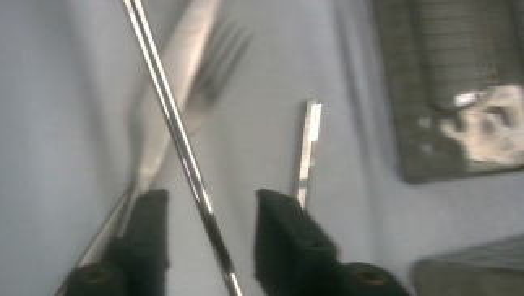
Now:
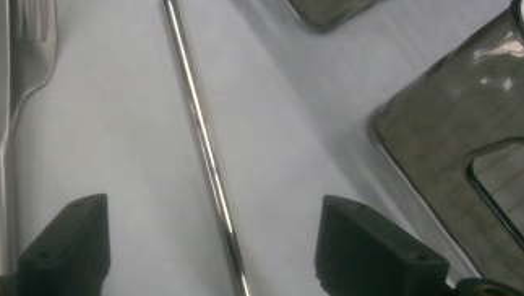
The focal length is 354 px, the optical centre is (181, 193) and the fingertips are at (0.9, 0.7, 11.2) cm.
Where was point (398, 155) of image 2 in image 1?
out of view
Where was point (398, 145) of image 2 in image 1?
out of view
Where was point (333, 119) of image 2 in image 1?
[388, 254]
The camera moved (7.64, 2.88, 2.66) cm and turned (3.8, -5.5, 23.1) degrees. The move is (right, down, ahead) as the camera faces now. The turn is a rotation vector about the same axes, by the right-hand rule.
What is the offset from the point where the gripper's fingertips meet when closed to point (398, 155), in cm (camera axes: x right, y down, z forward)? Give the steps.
Same point in image 1: out of view, so can't triangulate
Depth ≈ 15.6 cm
Right of the camera = (x - centre x) × depth / focal length = (398 - 181) × 15.6 / 354 = 9.6 cm
Down from the camera = (y - centre y) × depth / focal length = (155 - 193) × 15.6 / 354 = -1.7 cm
From the fingertips = (right, down, depth) - fingertips = (9.6, -1.7, 15.6) - (0.9, 0.7, 11.2) = (8.7, -2.4, 4.4) cm
If I closed now, would that point be between the fingertips? no
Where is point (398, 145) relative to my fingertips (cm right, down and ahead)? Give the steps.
Same point in image 1: out of view, so can't triangulate
Depth ≈ 15.2 cm
Right of the camera = (x - centre x) × depth / focal length = (398 - 181) × 15.2 / 354 = 9.3 cm
Down from the camera = (y - centre y) × depth / focal length = (145 - 193) × 15.2 / 354 = -2.1 cm
From the fingertips = (right, down, depth) - fingertips = (9.3, -2.1, 15.2) - (0.9, 0.7, 11.2) = (8.4, -2.8, 4.0) cm
If I closed now, would that point be between the fingertips? no
